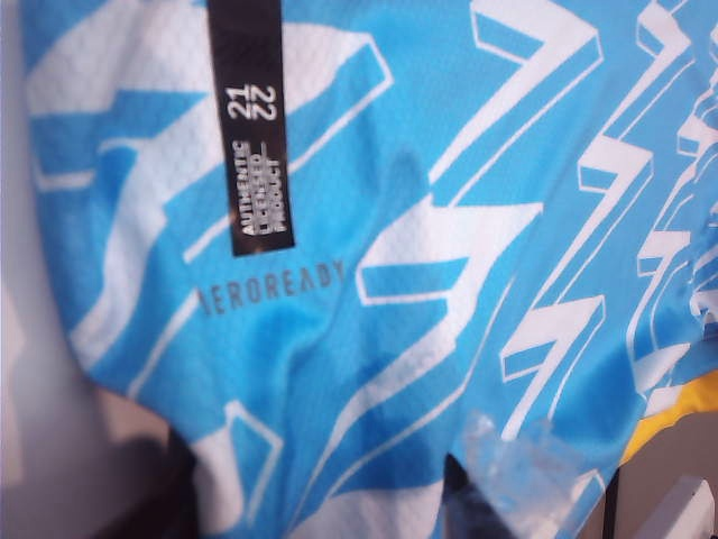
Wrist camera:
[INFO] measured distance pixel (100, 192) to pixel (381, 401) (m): 0.076
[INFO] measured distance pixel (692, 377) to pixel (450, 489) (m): 0.316
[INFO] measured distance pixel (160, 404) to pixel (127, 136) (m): 0.044
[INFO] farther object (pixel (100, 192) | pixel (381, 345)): pixel (381, 345)
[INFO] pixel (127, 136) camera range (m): 0.081
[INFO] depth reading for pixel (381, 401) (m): 0.123
